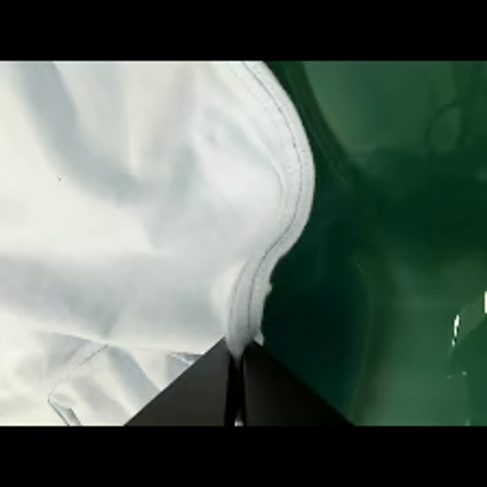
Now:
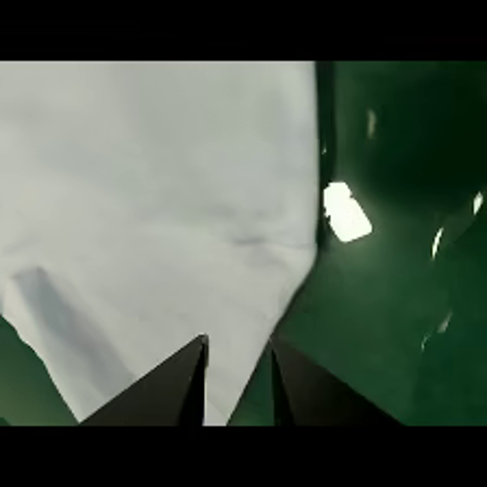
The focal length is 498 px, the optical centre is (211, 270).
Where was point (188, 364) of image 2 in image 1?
on the gripper
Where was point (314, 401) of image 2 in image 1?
on the gripper
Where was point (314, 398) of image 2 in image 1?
on the gripper
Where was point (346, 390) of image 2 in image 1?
on the gripper
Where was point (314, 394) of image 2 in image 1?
on the gripper
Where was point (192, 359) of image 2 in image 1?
on the gripper
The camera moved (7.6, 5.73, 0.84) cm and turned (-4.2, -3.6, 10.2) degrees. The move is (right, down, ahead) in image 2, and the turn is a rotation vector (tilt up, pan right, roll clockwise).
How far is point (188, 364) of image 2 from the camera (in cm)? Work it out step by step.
Same point in image 1: it moves with the camera, so can't triangulate
Estimated depth ≈ 16.6 cm
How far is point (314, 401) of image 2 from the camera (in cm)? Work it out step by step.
Same point in image 1: it moves with the camera, so can't triangulate
Estimated depth ≈ 13.7 cm
